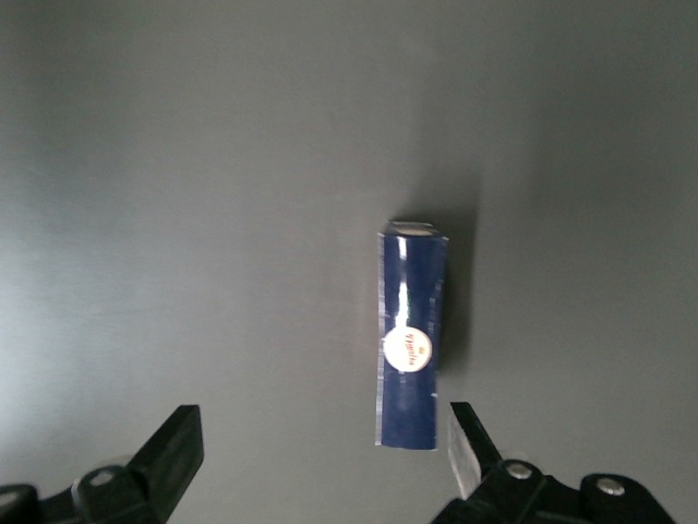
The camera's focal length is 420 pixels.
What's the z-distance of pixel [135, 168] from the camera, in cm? 28.5 cm
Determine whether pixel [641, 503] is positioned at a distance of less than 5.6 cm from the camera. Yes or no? no
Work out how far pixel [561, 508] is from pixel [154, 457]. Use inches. 4.1 in
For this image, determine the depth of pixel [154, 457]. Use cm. 11.6 cm
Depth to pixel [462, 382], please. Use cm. 29.4 cm
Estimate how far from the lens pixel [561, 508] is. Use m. 0.097 m
